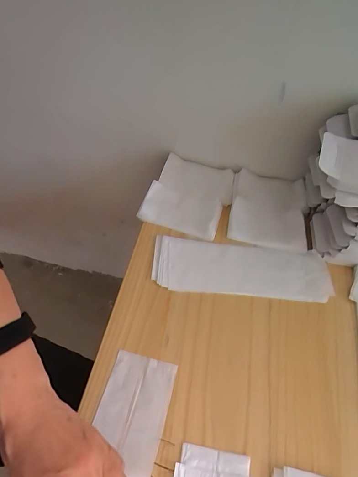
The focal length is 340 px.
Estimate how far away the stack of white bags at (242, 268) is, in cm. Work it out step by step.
Edge pixels: (152, 261), (331, 282)
Actual size ≈ 27.5 cm
Apparent size = sqrt((331 - 152)^2 + (282 - 261)^2) = 180 px
Distance = focal length * actual size / apparent size = 340 * 27.5 / 180 = 51.9 cm
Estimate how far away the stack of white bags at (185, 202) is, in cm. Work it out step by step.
Edge pixels: (153, 181), (229, 204)
Actual size ≈ 13.9 cm
Apparent size = sqrt((229 - 153)^2 + (204 - 181)^2) = 79 px
Distance = focal length * actual size / apparent size = 340 * 13.9 / 79 = 59.8 cm
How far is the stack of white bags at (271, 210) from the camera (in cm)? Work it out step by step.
Edge pixels: (241, 169), (306, 250)
Actual size ≈ 17.9 cm
Apparent size = sqrt((306 - 241)^2 + (250 - 169)^2) = 104 px
Distance = focal length * actual size / apparent size = 340 * 17.9 / 104 = 58.5 cm
